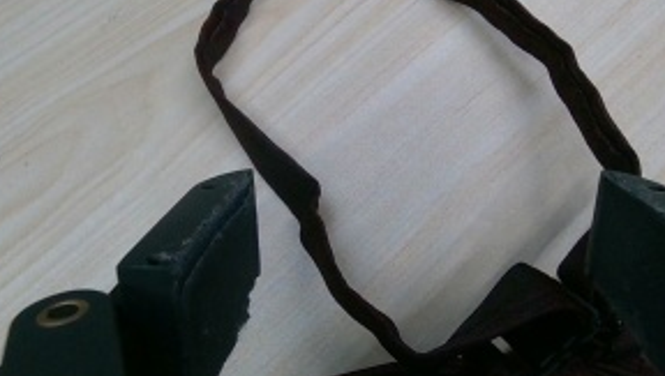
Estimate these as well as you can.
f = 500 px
farther item, the spot at pixel [285, 294] vs the spot at pixel [118, 137]: The spot at pixel [118, 137]
lens-to-spot at pixel [428, 374] distance: 121 millimeters
range to the spot at pixel [451, 277]: 141 millimeters
camera range to the spot at pixel [643, 158]: 143 millimeters
distance between the spot at pixel [428, 374] and the spot at pixel [305, 298]: 41 millimeters
the spot at pixel [305, 298] depth value: 145 millimeters
the spot at pixel [326, 342] camera distance: 140 millimeters
